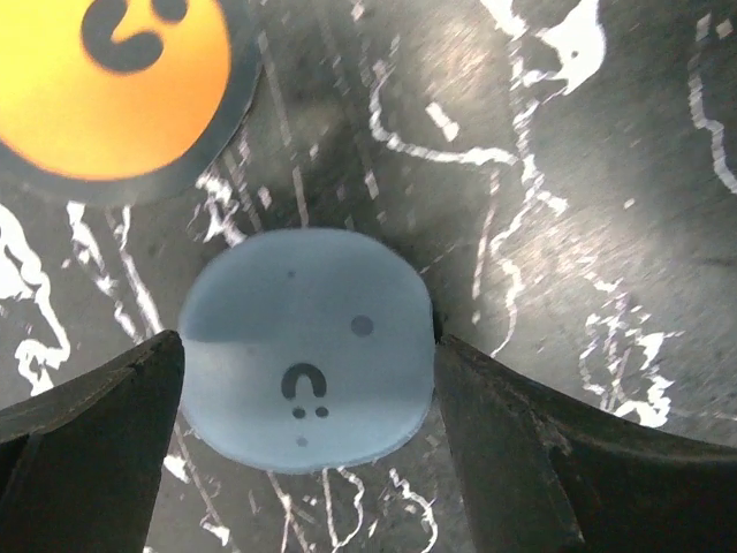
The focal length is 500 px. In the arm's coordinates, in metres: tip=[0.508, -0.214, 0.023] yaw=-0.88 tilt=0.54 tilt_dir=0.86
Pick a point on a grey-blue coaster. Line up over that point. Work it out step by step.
Grey-blue coaster: pixel (304, 323)
Going straight down, the gripper lands at: (306, 340)
Gap right in the image ≈ 0.000 m
Gap up in the image ≈ 0.008 m
Image right, in the arm's axes = (cos(yaw), sin(yaw)) = (cos(-0.88), sin(-0.88)) = (0.637, -0.771)
Image up, in the arm's axes = (-sin(yaw), cos(yaw)) = (0.771, 0.637)
Move = gap right × image right + gap up × image up = 0.000 × (0.637, -0.771) + 0.008 × (0.771, 0.637) = (0.006, 0.005) m
Target = tip + move = (0.508, -0.214) + (0.006, 0.005) = (0.514, -0.209) m
Distance to move = √(0.006² + 0.005²) = 0.008 m
Lined up already (within 0.02 m)? 0.008 < 0.02, so yes
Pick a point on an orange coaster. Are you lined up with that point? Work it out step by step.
Orange coaster: pixel (95, 89)
Going straight down, the gripper lands at: (306, 340)
Gap right in the image ≈ -0.059 m
Gap up in the image ≈ 0.070 m
Image right, in the arm's axes = (cos(yaw), sin(yaw)) = (cos(-0.88), sin(-0.88)) = (0.637, -0.771)
Image up, in the arm's axes = (-sin(yaw), cos(yaw)) = (0.771, 0.637)
Move = gap right × image right + gap up × image up = -0.059 × (0.637, -0.771) + 0.070 × (0.771, 0.637) = (0.016, 0.090) m
Target = tip + move = (0.508, -0.214) + (0.016, 0.090) = (0.524, -0.124) m
Distance to move = √(0.016² + 0.090²) = 0.091 m
Lined up (within 0.02 m)? 0.091 ≥ 0.02, so no
